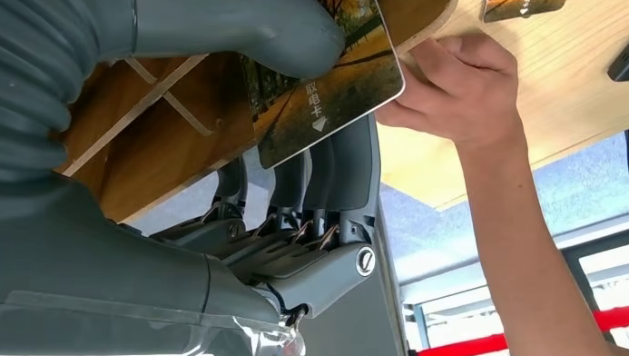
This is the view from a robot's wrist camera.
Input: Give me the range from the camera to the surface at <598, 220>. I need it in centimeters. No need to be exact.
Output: About 229 centimeters.
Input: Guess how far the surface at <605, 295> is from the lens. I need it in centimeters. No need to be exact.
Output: About 259 centimeters.
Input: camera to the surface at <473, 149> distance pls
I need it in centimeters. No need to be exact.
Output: About 34 centimeters.
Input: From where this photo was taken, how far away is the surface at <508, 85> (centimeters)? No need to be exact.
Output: About 30 centimeters.
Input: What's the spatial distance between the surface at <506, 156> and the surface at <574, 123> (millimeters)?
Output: About 131 millimeters.
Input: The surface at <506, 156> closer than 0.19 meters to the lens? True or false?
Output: False.
